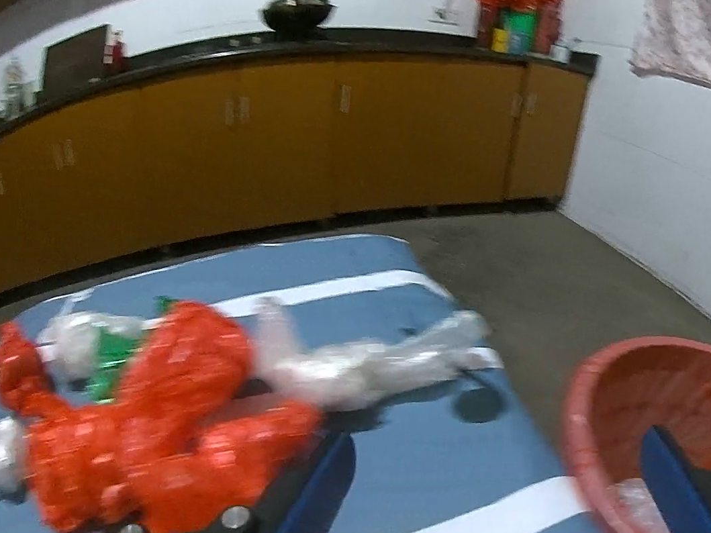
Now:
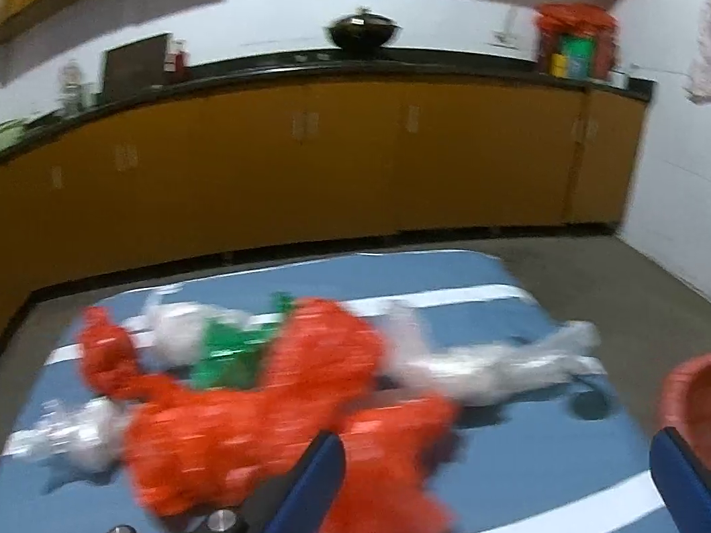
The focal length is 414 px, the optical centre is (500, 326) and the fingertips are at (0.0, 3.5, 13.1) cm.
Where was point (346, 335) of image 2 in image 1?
[198, 344]
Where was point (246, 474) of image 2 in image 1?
[116, 492]
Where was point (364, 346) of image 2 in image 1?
[219, 352]
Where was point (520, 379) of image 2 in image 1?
[396, 379]
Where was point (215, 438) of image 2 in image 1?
[87, 457]
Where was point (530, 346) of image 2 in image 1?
[408, 342]
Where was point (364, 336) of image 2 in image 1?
[227, 341]
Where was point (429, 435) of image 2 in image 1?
[282, 448]
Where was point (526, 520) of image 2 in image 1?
out of view
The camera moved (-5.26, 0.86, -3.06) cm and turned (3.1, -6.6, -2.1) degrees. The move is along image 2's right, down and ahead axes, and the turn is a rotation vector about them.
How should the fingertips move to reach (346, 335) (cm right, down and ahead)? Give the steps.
Match in image 1: (198, 344)
Lens distortion: too large to triangulate
Estimated depth: about 23.8 cm
Right of the camera: about -9.3 cm
Down from the camera: about 0.5 cm
From the fingertips = (right, down, depth) - fingertips = (-9.3, 0.5, 23.8) - (0.0, 3.5, 13.1) = (-9.3, -3.0, 10.7) cm
Between the fingers? no
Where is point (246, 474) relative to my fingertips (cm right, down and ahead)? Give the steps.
Match in image 1: (116, 492)
Lens distortion: too large to triangulate
Estimated depth: about 17.6 cm
Right of the camera: about -13.3 cm
Down from the camera: about 7.7 cm
From the fingertips = (right, down, depth) - fingertips = (-13.3, 7.7, 17.6) - (0.0, 3.5, 13.1) = (-13.3, 4.2, 4.5) cm
Between the fingers? no
